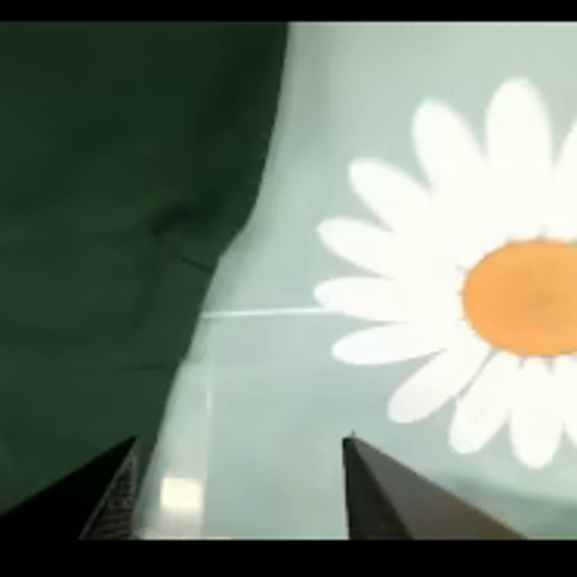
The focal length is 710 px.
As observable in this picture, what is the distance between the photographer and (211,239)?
0.700 feet

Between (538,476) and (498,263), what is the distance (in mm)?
77

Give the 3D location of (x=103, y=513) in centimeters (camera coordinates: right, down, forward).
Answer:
(-4.1, 5.0, 15.2)

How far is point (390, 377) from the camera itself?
0.22 m

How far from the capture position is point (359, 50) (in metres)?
0.18

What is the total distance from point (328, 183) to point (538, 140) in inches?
2.11

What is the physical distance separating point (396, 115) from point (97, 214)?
0.312 ft

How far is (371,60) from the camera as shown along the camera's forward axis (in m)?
0.18

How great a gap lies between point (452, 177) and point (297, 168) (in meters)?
0.04

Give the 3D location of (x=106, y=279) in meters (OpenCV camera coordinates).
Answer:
(-0.060, -0.003, 0.231)

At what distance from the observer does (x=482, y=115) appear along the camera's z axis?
0.18m

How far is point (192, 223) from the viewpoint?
212 mm

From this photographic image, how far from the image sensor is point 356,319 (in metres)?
0.21

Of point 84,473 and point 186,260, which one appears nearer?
point 84,473

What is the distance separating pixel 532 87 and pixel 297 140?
5.9 centimetres

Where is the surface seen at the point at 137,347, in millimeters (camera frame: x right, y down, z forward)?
(-53, 20, 242)

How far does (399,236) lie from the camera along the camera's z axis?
20.0 centimetres

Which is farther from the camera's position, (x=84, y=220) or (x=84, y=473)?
(x=84, y=220)

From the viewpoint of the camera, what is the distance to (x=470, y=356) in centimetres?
20.5

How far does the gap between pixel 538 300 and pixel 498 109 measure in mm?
51
